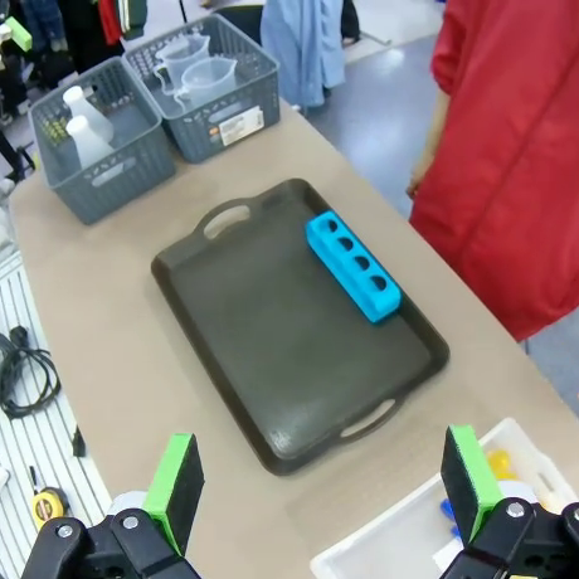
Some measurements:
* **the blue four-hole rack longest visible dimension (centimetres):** 18
